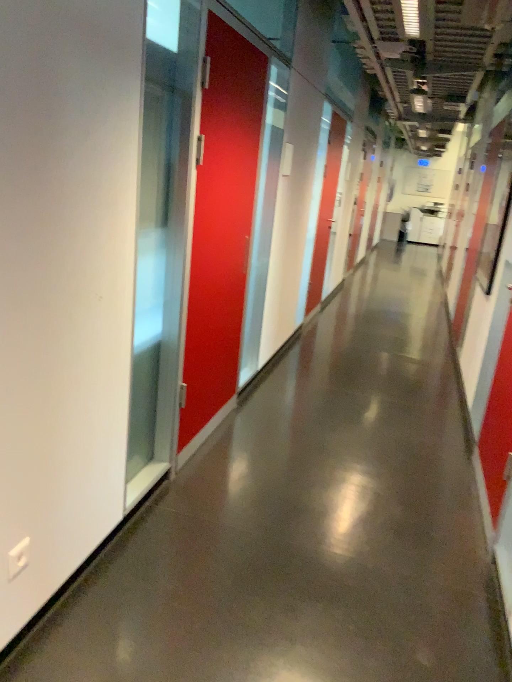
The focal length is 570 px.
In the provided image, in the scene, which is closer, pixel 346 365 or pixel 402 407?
pixel 402 407

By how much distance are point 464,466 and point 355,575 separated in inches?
50.2

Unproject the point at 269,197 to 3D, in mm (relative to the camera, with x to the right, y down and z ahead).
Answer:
(95, -905, 3760)

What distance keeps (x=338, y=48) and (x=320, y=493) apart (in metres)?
3.83

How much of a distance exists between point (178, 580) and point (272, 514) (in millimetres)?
615

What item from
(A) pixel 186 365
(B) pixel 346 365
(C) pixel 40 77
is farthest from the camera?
(B) pixel 346 365

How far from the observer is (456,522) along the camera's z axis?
2.70m

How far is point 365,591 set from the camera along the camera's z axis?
2180 mm

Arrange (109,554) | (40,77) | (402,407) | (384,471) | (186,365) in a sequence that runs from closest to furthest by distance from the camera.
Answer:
(40,77) < (109,554) < (186,365) < (384,471) < (402,407)

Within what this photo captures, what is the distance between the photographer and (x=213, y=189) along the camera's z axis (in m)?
2.73

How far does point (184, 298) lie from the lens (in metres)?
2.59

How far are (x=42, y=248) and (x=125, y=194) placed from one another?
1.58 ft

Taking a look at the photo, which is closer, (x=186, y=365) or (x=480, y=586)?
(x=480, y=586)

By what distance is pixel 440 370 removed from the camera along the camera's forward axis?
4.98 m

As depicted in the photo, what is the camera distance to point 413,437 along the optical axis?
357 cm

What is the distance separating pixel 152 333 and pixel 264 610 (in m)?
1.23

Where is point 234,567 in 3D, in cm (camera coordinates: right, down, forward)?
(-8, 92, 223)

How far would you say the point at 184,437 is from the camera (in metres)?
2.96

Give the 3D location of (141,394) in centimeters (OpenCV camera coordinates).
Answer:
(-51, 27, 254)

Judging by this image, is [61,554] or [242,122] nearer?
[61,554]

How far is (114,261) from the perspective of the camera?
1924 mm

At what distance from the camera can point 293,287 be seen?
4891 mm

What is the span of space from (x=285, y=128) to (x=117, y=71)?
2.28m
